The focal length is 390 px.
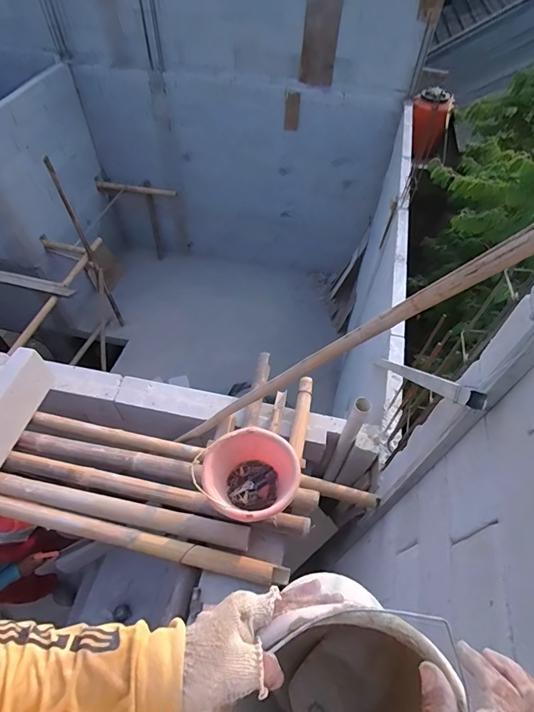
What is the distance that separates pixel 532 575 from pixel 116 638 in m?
0.566

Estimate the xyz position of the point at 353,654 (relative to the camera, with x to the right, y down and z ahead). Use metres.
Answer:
(0.108, 0.375, 0.485)

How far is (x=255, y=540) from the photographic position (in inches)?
50.05

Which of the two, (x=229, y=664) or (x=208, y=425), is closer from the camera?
(x=229, y=664)

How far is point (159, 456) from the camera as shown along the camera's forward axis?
1.443m

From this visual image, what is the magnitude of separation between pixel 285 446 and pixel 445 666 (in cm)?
93.6

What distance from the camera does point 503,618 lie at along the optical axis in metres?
0.595

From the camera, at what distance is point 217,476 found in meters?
1.235

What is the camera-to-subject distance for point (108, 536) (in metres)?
1.252

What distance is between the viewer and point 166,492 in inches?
53.01

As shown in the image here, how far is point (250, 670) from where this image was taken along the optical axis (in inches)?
13.06

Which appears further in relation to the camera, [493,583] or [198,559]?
[198,559]

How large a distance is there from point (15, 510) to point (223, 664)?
4.185 feet

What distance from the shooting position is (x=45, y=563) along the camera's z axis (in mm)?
1872

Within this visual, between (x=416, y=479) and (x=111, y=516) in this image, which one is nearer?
(x=416, y=479)

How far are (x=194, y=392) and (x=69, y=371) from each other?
590mm

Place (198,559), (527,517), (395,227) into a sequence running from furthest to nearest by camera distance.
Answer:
(395,227) > (198,559) > (527,517)

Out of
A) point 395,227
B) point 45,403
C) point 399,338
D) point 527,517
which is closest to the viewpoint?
point 527,517

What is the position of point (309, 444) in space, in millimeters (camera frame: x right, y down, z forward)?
(171, 353, 1552)

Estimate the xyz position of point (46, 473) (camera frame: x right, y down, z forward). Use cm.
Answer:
(-78.8, 42.0, 138.1)

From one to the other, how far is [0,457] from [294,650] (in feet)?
4.132

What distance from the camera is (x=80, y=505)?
132.5 centimetres

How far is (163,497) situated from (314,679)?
98.2 centimetres
